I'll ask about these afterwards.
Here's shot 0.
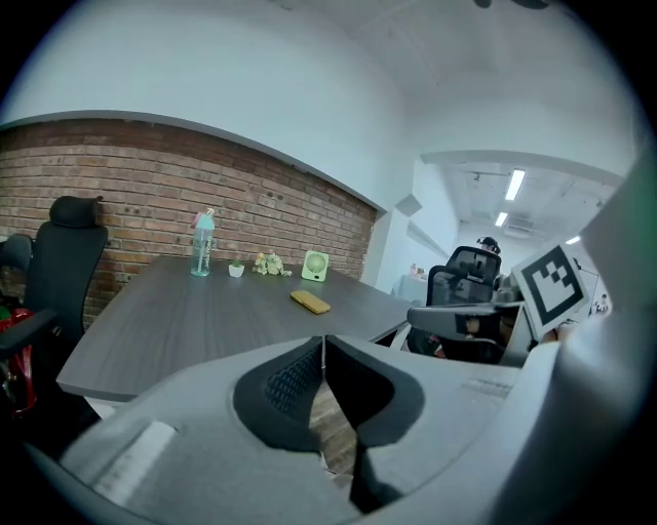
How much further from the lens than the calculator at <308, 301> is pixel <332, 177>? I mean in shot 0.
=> 18.2 inches
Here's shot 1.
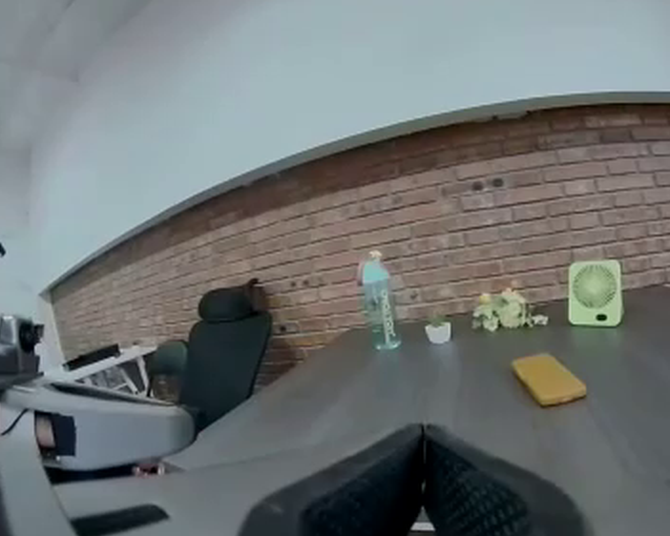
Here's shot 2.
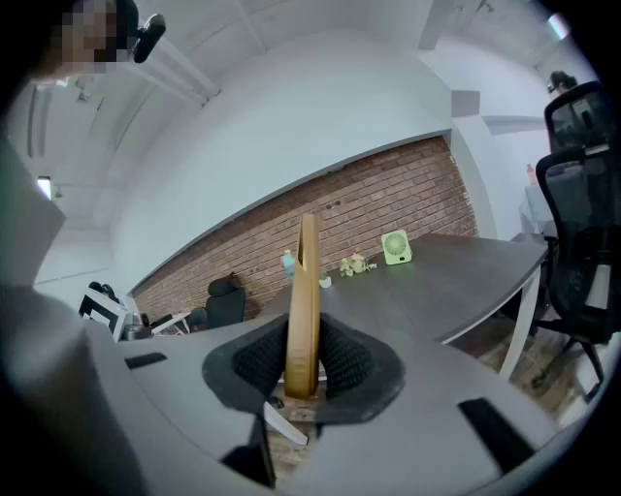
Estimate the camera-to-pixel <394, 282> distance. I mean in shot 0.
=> 77.5 inches
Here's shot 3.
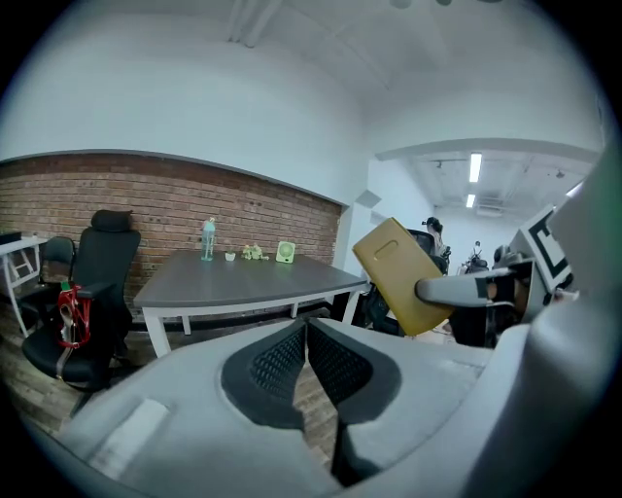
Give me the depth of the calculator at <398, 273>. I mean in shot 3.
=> 6.9 inches
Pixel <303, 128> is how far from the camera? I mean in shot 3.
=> 47.6 inches
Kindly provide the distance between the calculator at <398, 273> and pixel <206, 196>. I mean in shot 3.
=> 51.8 inches
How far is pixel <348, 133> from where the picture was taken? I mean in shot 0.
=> 38.3 inches
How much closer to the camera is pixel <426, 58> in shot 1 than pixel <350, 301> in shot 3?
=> 8.1 inches
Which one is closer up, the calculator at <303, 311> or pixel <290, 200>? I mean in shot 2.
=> The calculator at <303, 311>
